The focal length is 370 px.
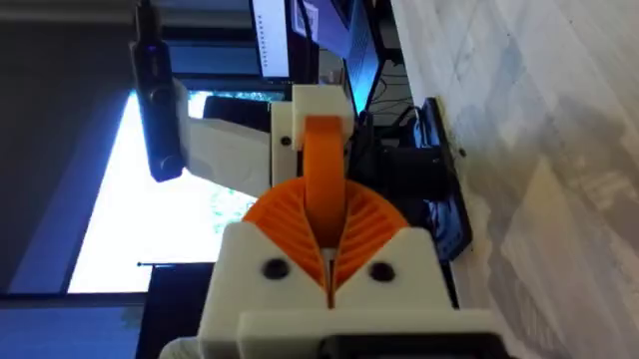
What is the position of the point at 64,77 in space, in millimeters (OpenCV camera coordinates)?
(-2195, -817, 3079)

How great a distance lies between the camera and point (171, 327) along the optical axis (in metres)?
1.837

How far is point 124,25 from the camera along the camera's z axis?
346.2 centimetres

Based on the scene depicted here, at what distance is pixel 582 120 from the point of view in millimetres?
225

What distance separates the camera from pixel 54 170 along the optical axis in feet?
8.777

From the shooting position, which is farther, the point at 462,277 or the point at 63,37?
the point at 63,37

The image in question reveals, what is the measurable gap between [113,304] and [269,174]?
2.460 m

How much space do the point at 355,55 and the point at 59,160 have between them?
2.667 m

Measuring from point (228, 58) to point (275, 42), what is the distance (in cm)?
153.8

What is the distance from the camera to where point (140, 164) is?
2.871 m

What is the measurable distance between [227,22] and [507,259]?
138.40 inches

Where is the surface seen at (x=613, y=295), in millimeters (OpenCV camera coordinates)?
(160, 68, 201)

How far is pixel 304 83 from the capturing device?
7.595ft

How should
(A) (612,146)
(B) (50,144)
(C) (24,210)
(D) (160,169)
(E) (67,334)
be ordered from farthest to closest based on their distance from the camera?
(B) (50,144), (C) (24,210), (E) (67,334), (D) (160,169), (A) (612,146)

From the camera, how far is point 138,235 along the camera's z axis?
8.549ft

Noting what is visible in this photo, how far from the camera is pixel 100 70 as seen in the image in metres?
3.199

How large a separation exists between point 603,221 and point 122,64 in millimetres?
3800

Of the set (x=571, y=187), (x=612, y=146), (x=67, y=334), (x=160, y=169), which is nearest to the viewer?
(x=612, y=146)

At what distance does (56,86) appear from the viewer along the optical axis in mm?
3024

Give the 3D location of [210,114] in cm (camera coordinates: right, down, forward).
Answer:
(-10.5, -5.5, 33.5)

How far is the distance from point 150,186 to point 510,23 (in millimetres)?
2915

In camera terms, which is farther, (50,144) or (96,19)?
(96,19)
